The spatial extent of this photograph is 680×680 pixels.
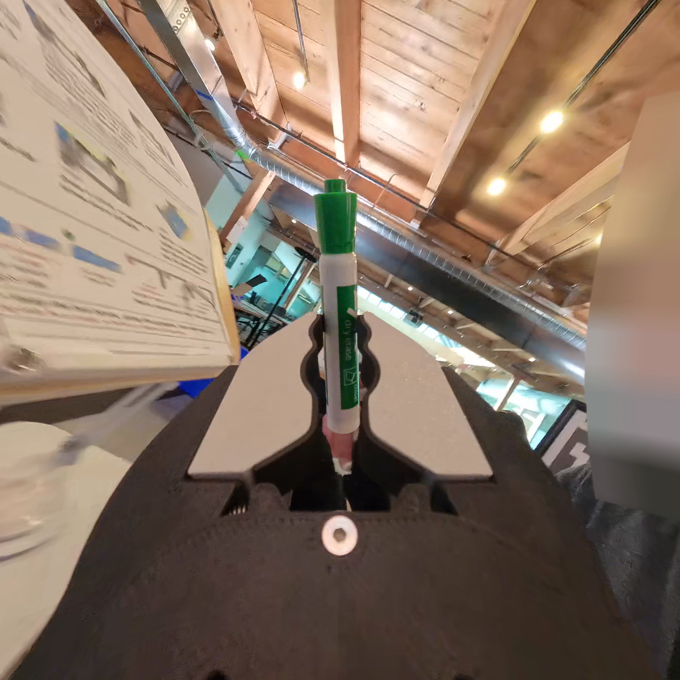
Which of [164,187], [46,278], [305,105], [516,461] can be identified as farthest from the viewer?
[305,105]

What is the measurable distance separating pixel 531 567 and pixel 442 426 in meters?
0.031

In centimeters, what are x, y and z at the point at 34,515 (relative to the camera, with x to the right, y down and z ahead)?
(-24.8, 14.3, 23.1)

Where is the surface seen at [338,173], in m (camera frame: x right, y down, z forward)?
(-0.029, -2.442, 4.190)

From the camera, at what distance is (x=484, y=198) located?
11.164 feet

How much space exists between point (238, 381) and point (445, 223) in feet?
15.224

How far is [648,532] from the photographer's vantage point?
0.255m

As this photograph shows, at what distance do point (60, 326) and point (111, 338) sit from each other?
0.031 metres

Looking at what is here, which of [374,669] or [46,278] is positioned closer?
[374,669]

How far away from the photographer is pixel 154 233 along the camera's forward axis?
266 millimetres

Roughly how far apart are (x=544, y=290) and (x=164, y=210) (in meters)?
4.721

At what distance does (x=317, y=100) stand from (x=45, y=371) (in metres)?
4.454

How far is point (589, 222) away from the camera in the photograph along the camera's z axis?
2861 mm

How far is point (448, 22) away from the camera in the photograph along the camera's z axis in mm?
2106

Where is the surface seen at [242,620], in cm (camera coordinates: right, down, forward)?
(-1.4, 4.0, 4.0)

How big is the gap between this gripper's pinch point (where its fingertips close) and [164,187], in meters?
0.286

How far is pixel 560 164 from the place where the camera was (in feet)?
8.387

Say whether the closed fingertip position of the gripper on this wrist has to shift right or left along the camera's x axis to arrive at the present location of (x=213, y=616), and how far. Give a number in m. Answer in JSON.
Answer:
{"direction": "left", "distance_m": 0.019}

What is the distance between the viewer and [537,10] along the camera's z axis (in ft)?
5.868

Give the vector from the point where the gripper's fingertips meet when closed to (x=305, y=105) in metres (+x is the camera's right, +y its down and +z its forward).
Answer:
(-0.446, -3.014, 3.540)

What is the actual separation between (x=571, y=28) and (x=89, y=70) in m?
2.828

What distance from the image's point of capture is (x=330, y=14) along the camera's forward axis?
7.248ft

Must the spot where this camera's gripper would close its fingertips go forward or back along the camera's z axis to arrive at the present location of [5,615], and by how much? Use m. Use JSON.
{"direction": "forward", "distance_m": 0.036}

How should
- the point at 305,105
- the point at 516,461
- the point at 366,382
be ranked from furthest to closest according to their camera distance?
1. the point at 305,105
2. the point at 366,382
3. the point at 516,461

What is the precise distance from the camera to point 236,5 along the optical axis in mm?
2627

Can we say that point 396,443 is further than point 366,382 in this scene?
No
